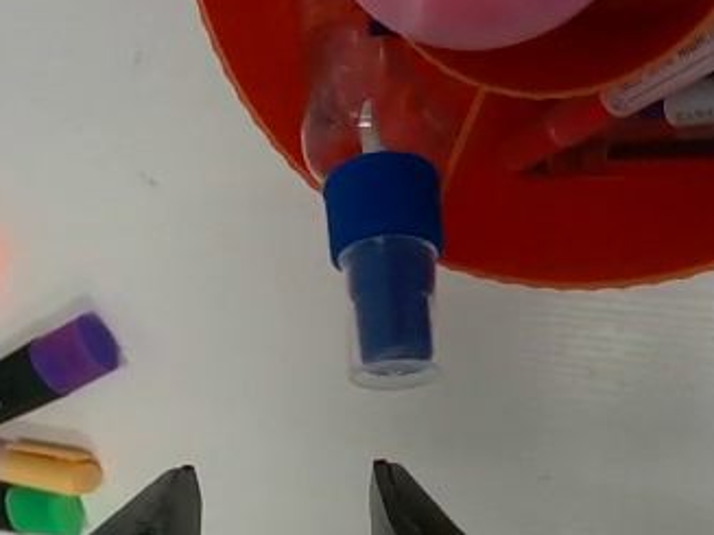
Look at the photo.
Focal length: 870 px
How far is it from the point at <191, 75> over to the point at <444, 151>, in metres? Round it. about 0.15 m
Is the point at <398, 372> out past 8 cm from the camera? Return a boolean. true
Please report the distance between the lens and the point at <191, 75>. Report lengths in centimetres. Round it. about 29 cm
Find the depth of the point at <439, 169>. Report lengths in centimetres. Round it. about 17 cm
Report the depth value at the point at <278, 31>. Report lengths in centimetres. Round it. about 20 cm
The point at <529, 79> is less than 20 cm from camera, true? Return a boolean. true
